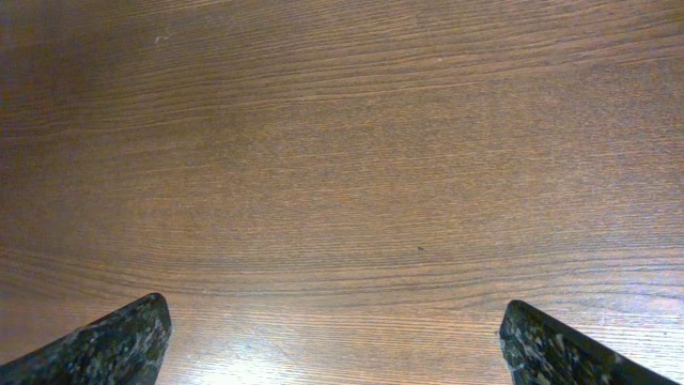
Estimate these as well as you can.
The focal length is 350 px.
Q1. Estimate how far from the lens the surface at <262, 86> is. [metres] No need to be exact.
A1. 0.31 metres

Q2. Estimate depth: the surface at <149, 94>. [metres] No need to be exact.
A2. 0.34 metres

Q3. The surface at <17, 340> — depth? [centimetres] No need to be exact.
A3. 38 centimetres

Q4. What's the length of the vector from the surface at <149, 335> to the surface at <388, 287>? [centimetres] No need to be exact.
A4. 21 centimetres

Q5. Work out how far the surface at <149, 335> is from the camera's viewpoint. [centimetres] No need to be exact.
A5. 8 centimetres

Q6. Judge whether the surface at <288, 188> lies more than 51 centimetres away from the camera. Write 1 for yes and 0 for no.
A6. 0

